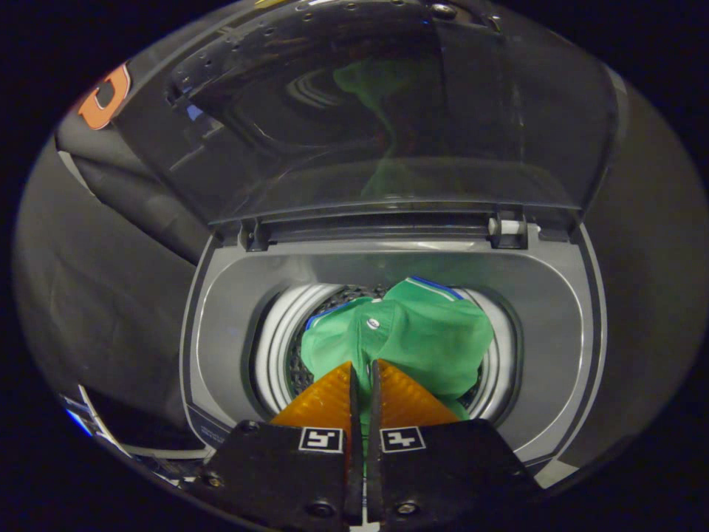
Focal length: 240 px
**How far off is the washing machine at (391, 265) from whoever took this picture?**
19.8 cm

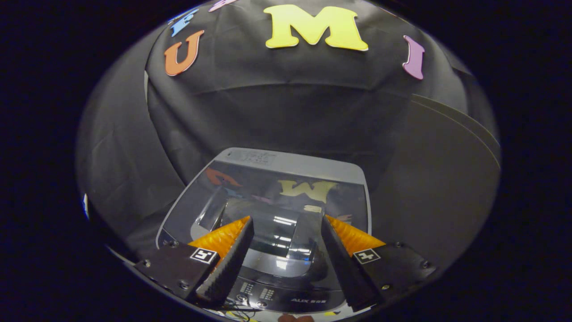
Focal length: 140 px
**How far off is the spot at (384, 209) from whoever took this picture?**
63.8 cm

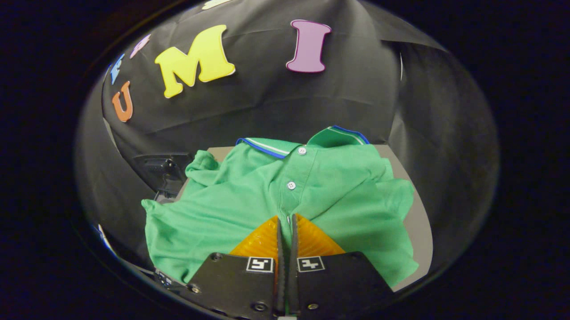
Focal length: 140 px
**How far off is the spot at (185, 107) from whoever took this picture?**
47.0 cm

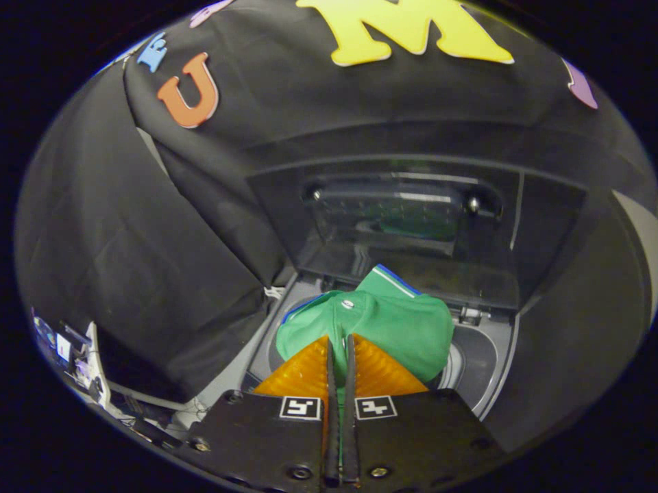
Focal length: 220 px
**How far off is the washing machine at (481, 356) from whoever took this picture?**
21.3 cm

